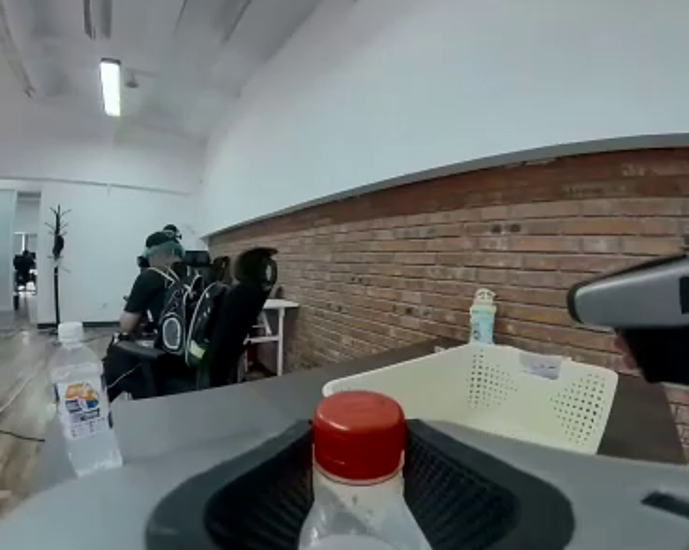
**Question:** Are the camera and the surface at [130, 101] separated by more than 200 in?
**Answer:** nope

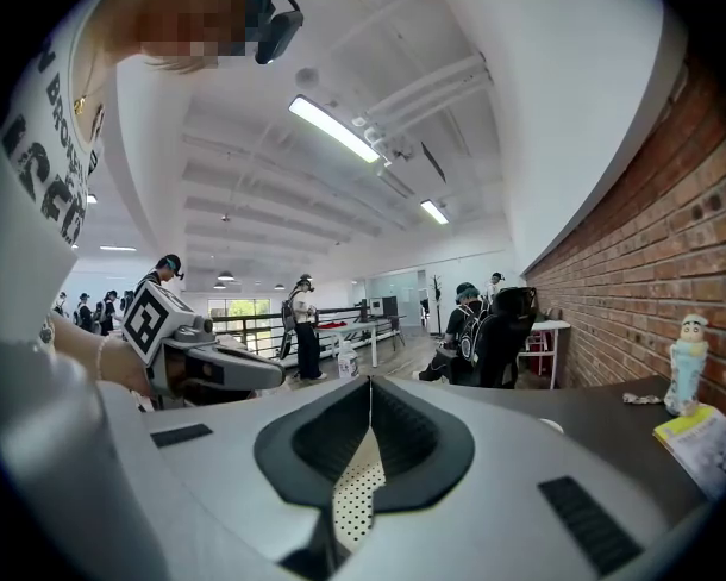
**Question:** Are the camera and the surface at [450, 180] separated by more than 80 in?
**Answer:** yep

